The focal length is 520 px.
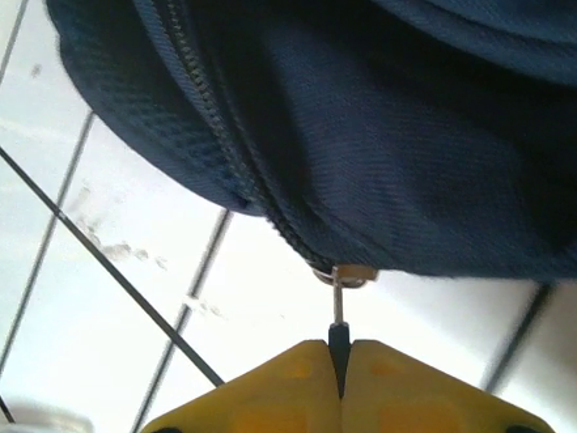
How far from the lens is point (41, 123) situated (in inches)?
10.50

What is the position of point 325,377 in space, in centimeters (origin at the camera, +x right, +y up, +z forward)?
(0.6, -2.4, 7.8)

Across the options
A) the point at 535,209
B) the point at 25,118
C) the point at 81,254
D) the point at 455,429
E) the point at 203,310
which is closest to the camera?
the point at 455,429

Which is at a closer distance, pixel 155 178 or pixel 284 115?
pixel 284 115

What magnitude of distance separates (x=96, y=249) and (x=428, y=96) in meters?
0.168

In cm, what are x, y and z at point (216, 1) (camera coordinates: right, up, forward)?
(-1.7, 5.1, 12.2)

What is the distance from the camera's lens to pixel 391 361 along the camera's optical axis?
8.2 centimetres

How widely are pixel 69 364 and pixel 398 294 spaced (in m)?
0.163

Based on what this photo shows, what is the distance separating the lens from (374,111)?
0.112 m

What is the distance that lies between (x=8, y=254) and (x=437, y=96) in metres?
0.246

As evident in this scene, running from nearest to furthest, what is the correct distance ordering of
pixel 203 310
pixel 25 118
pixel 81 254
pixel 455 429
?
pixel 455 429 → pixel 203 310 → pixel 81 254 → pixel 25 118

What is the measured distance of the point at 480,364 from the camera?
12.3cm

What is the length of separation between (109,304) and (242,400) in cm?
16.1

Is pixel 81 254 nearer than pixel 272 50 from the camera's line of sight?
No

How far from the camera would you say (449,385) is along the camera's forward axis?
73mm

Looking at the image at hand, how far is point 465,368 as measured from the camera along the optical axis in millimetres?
125

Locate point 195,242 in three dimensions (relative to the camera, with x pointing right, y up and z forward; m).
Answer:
(-0.033, -0.009, 0.190)

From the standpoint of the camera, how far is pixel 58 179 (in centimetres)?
25.2

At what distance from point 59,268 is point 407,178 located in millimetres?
192

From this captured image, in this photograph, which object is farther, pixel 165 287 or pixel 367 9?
pixel 165 287

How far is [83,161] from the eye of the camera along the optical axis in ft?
0.787

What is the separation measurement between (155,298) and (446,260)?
12.6 cm

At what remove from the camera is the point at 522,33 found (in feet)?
0.329
